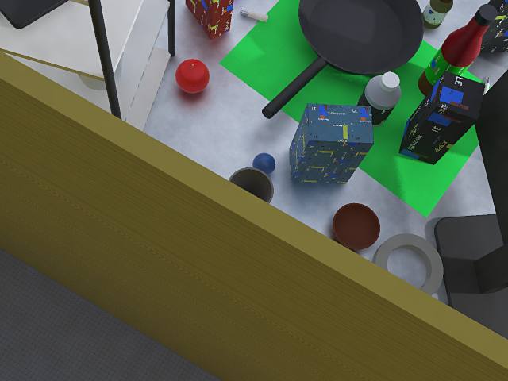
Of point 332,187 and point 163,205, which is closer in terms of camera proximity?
point 163,205

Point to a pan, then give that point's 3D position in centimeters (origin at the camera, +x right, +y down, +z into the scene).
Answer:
(355, 39), at (19.3, -28.9, 122.8)

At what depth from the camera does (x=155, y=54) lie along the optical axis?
116.4cm

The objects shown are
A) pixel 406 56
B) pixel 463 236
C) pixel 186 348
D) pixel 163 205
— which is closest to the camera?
pixel 163 205

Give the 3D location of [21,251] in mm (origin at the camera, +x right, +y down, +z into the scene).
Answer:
(-543, 142, 1503)

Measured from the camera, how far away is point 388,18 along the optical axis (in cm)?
125.3

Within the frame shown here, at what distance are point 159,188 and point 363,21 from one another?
83.3 cm

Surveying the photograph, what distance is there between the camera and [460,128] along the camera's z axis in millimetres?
1025

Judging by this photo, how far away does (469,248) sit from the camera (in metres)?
1.100

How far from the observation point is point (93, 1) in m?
0.637

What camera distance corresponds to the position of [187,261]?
710 mm

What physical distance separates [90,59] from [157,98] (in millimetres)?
345

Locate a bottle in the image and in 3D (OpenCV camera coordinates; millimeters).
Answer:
(458, 48), at (339, -235, 1066)

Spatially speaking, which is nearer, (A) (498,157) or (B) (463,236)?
(A) (498,157)

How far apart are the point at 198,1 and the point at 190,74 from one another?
0.145m

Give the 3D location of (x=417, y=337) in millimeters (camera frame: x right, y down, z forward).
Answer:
(132, 119, 518)

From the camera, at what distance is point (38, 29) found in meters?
0.806

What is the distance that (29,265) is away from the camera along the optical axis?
170.2cm

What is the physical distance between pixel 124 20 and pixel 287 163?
0.415m
